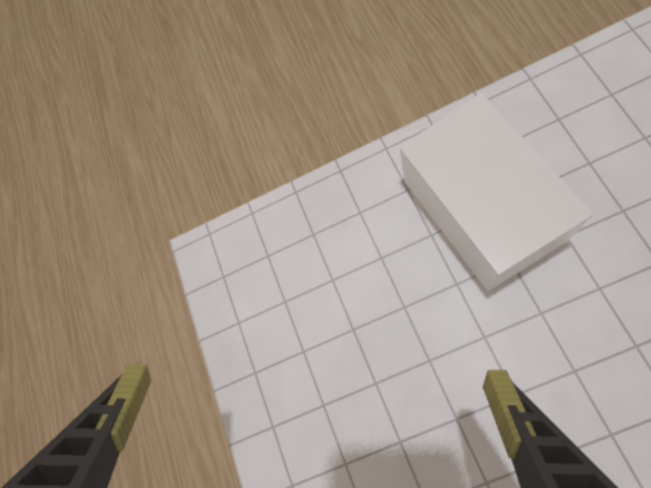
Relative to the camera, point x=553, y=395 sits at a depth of 22.6 cm.
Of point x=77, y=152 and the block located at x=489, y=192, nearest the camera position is the block located at x=489, y=192.
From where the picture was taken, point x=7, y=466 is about 102.6 cm away.
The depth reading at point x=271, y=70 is 116.5 cm.
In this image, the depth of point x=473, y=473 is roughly 22.5 cm.
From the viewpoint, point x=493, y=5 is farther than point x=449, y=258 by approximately 81.6 cm.
